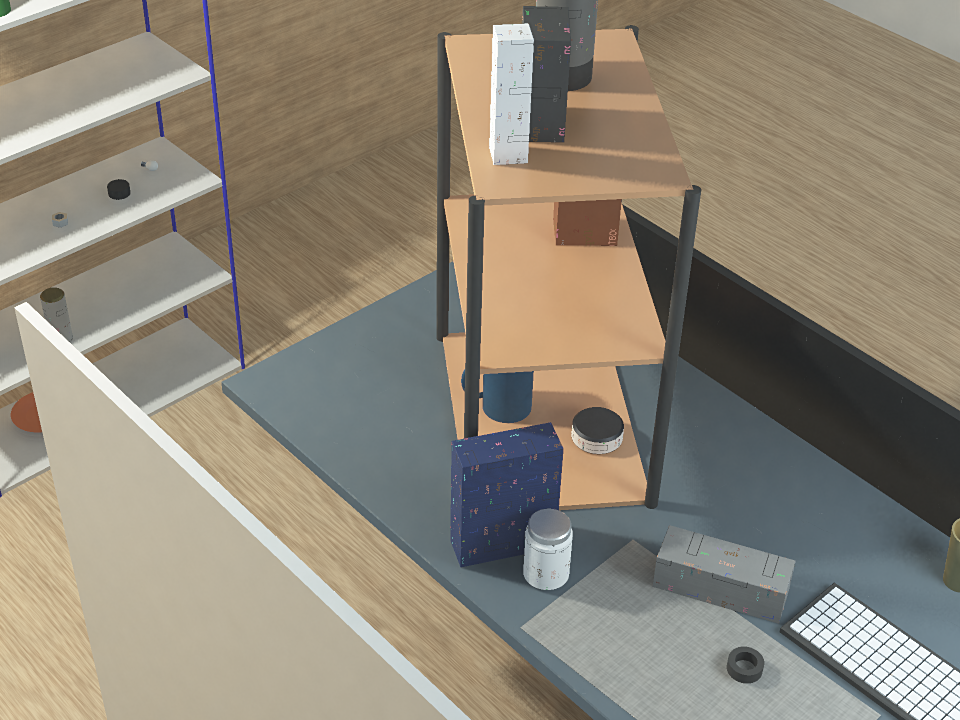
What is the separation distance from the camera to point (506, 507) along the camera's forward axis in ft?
7.533

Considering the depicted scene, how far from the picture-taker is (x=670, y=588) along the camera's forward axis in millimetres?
2319

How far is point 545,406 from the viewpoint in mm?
2620

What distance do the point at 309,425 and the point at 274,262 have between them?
1.710m

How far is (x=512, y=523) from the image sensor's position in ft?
7.621

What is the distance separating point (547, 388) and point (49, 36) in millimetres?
1721

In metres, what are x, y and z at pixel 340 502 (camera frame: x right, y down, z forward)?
(-0.321, 0.327, 3.549)

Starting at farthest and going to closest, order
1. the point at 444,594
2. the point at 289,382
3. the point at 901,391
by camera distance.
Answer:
the point at 444,594 → the point at 289,382 → the point at 901,391

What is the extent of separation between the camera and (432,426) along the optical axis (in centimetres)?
259.1

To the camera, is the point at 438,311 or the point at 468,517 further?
the point at 438,311

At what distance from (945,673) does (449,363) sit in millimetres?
977

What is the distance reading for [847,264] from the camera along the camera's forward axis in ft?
14.040

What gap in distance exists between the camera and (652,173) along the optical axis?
6.878 feet

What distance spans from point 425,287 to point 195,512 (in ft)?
2.987

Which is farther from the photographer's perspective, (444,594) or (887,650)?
(444,594)

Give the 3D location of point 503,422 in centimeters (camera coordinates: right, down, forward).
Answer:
(3.9, 10.5, 258.6)

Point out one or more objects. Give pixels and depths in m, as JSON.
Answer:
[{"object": "box", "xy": [723, 573], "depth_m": 2.266}]

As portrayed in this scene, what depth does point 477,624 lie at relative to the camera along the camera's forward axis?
3.287 meters
